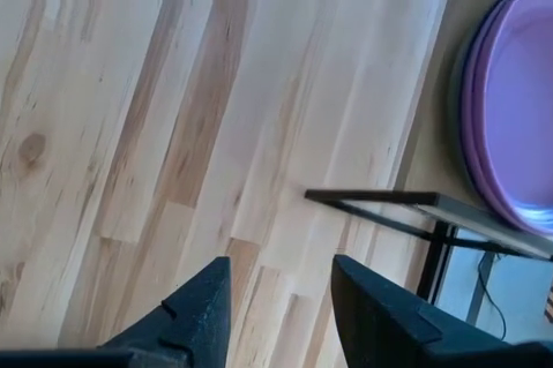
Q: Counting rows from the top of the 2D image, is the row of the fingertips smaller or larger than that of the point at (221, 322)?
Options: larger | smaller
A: smaller
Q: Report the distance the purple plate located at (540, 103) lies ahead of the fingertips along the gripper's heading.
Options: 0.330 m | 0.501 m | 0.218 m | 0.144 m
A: 0.218 m
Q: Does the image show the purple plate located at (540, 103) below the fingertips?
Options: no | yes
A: no
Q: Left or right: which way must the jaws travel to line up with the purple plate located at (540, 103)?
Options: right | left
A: right
